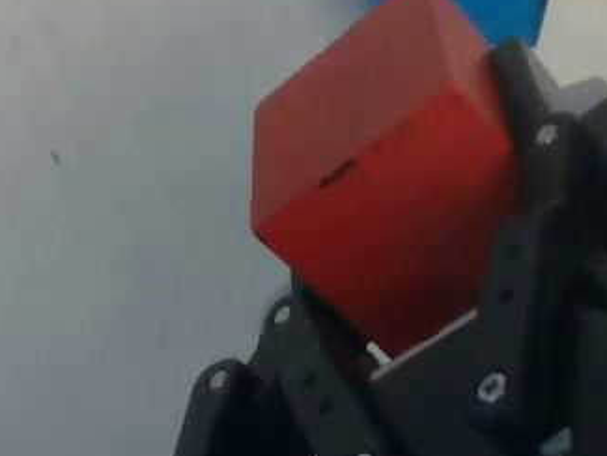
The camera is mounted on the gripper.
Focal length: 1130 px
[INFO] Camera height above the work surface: 37.7 centimetres
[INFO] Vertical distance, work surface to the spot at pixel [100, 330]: 0.0 centimetres
